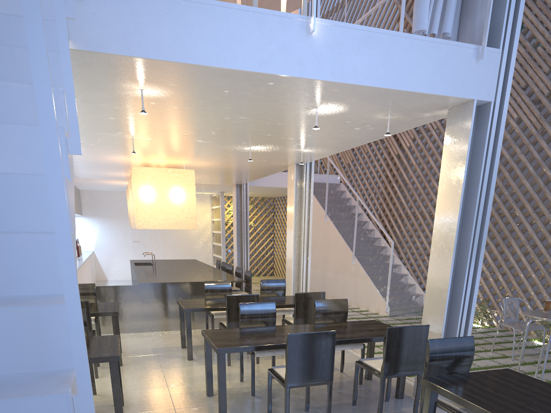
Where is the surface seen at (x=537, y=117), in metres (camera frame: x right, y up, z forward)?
(1.89, 0.59, 3.70)

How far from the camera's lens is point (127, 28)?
1.53m

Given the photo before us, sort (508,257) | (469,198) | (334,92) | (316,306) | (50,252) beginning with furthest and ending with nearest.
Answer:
1. (508,257)
2. (316,306)
3. (469,198)
4. (334,92)
5. (50,252)

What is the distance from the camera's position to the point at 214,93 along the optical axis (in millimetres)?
1888

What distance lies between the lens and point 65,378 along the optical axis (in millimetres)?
555

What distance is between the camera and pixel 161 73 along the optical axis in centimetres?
168

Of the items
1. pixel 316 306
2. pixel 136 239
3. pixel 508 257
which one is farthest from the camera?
pixel 136 239

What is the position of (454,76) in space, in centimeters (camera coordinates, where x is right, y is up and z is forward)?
(64, 43, 189)

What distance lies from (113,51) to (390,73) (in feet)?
2.94

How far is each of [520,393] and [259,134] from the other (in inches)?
73.1

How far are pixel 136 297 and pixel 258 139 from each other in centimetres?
147

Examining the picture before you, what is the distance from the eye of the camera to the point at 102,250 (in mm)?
6738

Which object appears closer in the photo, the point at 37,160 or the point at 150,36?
the point at 37,160

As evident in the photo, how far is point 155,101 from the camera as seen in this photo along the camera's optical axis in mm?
2011

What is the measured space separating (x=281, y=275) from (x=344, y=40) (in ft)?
19.5

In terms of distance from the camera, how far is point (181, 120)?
2.33 metres

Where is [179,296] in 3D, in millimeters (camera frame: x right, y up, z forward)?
(-735, -645, 3414)

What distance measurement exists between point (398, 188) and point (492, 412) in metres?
4.10

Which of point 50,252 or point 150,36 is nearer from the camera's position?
point 50,252

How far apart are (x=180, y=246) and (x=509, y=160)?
15.4ft

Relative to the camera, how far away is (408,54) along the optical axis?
182 cm

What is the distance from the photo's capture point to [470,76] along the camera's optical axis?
1907mm

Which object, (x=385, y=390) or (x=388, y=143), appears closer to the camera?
(x=385, y=390)
